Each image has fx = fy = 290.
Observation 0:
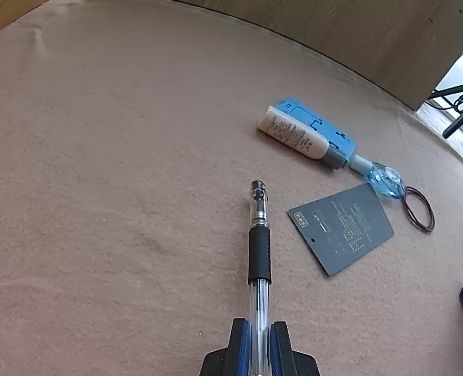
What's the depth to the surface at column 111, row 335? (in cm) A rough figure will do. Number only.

11

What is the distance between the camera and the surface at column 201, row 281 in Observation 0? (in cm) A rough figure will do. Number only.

14

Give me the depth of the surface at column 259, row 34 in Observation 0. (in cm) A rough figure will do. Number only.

35

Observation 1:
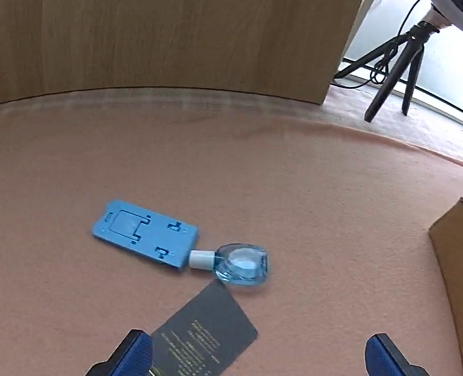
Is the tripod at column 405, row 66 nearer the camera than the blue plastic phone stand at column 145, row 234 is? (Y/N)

N

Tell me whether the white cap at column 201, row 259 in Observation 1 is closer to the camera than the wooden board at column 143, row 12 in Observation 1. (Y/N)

Y

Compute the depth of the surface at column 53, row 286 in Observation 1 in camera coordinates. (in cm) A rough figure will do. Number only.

18

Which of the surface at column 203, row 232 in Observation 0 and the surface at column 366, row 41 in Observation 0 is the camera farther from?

surface at column 366, row 41 in Observation 0

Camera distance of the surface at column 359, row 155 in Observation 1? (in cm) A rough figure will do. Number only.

34

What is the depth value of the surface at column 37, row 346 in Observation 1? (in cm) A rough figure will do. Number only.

15

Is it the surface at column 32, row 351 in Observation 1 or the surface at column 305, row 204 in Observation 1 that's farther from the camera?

surface at column 305, row 204 in Observation 1

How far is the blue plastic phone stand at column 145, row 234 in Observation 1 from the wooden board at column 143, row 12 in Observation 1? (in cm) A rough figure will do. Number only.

27

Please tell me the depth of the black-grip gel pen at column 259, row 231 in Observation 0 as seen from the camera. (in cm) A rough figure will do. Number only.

15

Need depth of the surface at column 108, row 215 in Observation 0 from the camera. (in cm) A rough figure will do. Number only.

15

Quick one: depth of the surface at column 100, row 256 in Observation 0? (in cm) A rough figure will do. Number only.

13

